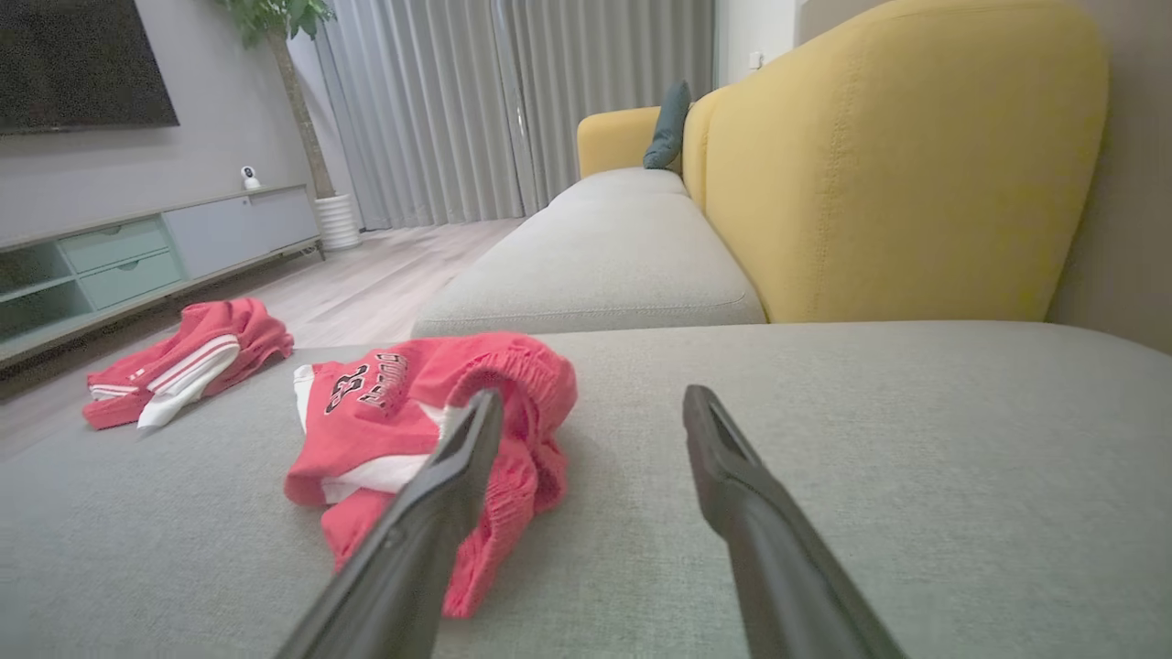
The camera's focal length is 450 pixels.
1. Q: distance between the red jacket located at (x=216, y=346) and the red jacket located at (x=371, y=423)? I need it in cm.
Roughly 31.6 cm
